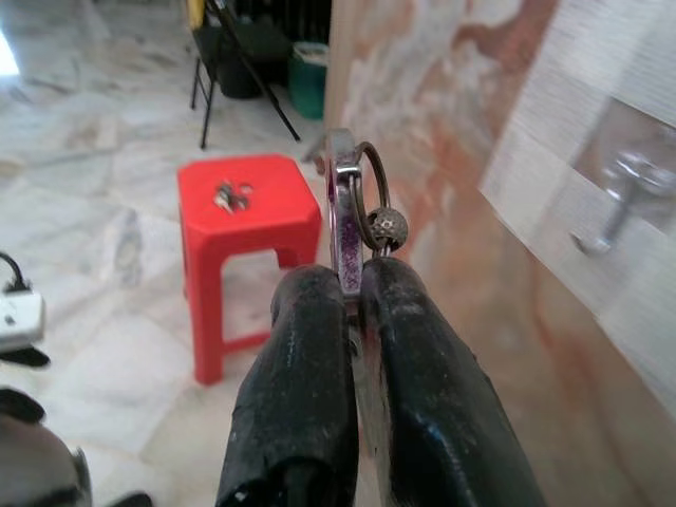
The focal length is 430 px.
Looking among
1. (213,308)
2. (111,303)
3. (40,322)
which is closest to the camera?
(40,322)

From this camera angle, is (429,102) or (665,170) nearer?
(665,170)

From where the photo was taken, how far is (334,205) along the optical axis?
0.11m

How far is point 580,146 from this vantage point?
0.13 m

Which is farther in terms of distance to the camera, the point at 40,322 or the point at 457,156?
the point at 40,322

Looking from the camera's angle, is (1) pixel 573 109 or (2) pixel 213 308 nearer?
(1) pixel 573 109

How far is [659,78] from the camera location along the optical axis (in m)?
0.10

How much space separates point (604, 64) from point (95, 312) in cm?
124.9

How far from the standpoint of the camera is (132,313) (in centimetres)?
113.6

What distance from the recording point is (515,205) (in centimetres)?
15.7

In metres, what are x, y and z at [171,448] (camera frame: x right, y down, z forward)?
(-0.342, 0.416, 0.894)

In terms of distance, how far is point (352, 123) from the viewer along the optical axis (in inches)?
11.89

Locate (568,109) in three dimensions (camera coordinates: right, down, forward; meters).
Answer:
(0.074, -0.045, 0.135)

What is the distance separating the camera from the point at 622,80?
116 millimetres

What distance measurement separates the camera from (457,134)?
195 mm

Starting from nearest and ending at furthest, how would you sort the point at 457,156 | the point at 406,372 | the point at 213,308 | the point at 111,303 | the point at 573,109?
1. the point at 406,372
2. the point at 573,109
3. the point at 457,156
4. the point at 213,308
5. the point at 111,303

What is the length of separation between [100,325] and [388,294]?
1.20 meters

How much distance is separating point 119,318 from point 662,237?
3.995 ft

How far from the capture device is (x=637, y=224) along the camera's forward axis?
11.0 cm

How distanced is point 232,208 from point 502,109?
2.336 feet

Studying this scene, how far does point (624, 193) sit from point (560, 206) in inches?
0.89

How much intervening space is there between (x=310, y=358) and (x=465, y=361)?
24 millimetres

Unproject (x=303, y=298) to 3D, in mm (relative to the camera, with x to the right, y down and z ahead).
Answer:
(-6, 9, 76)
